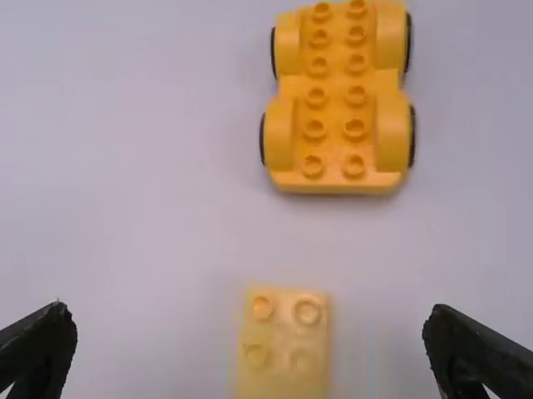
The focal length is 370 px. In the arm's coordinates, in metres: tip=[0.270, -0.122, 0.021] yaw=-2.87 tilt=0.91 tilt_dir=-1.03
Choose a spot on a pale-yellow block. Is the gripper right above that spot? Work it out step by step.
Pale-yellow block: at (283, 362)
Where the gripper would land: (282, 330)
Gap right in the image ≈ 0.000 m
Gap up in the image ≈ -0.010 m
Image right, in the arm's axes = (cos(yaw), sin(yaw)) = (cos(-2.87), sin(-2.87)) = (-0.963, -0.268)
Image up, in the arm's axes = (-sin(yaw), cos(yaw)) = (0.268, -0.963)
Move = gap right * image right + gap up * image up = 0.000 * (-0.963, -0.268) + (-0.010) * (0.268, -0.963) = (-0.003, 0.010) m
Goal = tip + move = (0.270, -0.122) + (-0.003, 0.010) = (0.267, -0.112) m
Length of the move = sqrt((-0.003)^2 + 0.010^2) = 0.010 m
Lined up (within 0.02 m)? 0.010 < 0.02, so yes
